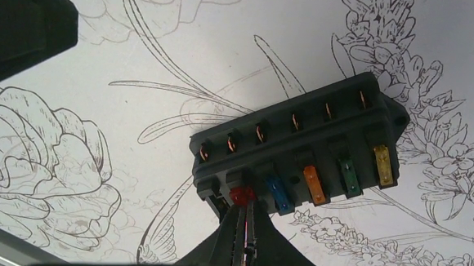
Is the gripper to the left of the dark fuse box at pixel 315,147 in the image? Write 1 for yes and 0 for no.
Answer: 1
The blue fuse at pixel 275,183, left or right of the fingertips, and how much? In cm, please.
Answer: 1.7 cm to the right
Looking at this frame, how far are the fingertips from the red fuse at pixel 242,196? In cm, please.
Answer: ~0.7 cm
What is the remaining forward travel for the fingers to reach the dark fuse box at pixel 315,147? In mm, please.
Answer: ~14 mm
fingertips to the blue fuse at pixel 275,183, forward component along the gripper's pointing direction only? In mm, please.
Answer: ~6 mm
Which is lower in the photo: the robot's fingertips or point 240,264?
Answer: point 240,264
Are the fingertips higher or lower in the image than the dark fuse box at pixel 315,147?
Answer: lower
